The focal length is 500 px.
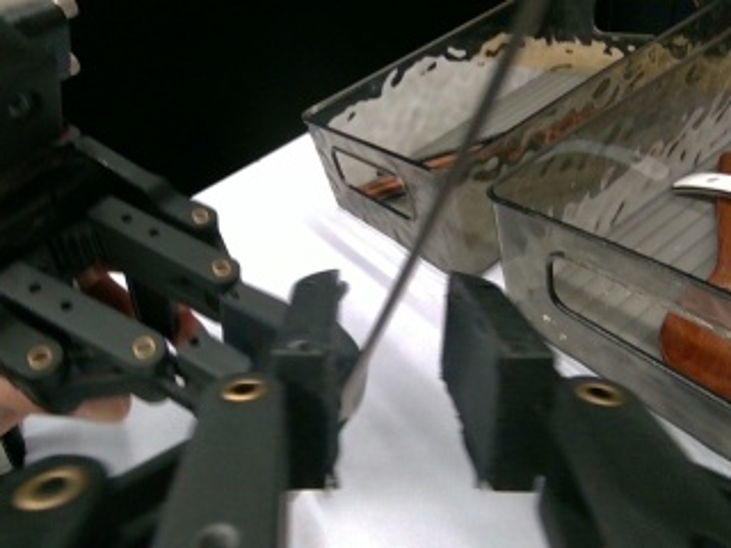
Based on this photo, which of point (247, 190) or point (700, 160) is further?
point (247, 190)

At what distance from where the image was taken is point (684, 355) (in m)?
0.199

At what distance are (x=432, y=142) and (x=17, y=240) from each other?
337mm

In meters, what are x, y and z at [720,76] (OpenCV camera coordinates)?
(0.187, -0.105, 0.270)

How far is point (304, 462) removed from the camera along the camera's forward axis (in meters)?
0.085

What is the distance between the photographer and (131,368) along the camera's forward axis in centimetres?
12.3

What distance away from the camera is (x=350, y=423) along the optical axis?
9.41 inches

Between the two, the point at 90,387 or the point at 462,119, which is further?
the point at 462,119

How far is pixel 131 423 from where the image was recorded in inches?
10.92

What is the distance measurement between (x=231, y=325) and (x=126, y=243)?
0.039 meters

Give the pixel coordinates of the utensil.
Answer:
[421,238]

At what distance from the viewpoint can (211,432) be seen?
2.53 inches

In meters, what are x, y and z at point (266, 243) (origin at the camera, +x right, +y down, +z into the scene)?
(-0.077, -0.024, 0.379)

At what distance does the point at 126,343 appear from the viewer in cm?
12.5

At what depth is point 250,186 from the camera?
0.460m

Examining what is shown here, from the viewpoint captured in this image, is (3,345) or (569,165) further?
(569,165)

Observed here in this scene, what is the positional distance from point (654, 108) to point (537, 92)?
0.614 feet
